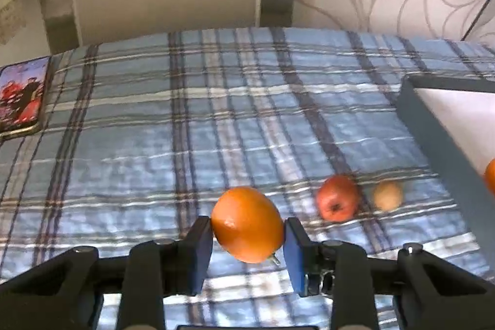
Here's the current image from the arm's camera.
1. Assuming the red apple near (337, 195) and the orange fruit near (245, 221) were identical in real size, which would cover more pixels, the orange fruit near (245, 221) or the red apple?
1: the orange fruit
2: the red apple
1
2. If a tool sweeps the red apple rightward in the camera image, does the red apple get closer to the orange fruit near (245, 221)?
1: yes
2: no
2
3. If the arm must stay on the far side of the red apple from the phone, which side of the red apple should it be on, right or left?
1: right
2: left
1
4. If you tore the picture into two strips with a vertical tear separating the orange fruit near (245, 221) from the phone, which strip would the phone be on, the right or left strip?
1: left
2: right
1
5. Would the test x < width / 2 evaluate to true for the plaid cloth near (155, 124)?
1: yes
2: no
1
